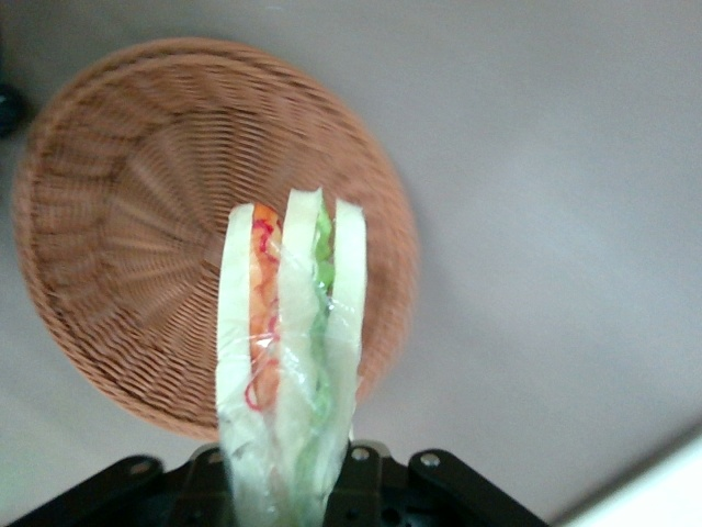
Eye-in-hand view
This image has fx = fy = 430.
- depth to the round wicker basket located at x=122, y=220 (inches): 13.1
- the sandwich located at x=287, y=351 distance from viewpoint (inches): 4.5
- point x=472, y=194 z-depth (inches): 12.6
- direct distance point x=160, y=153–the round wicker basket located at x=122, y=220 (inches): 2.5
- viewer distance to point x=514, y=445 (inches): 14.7
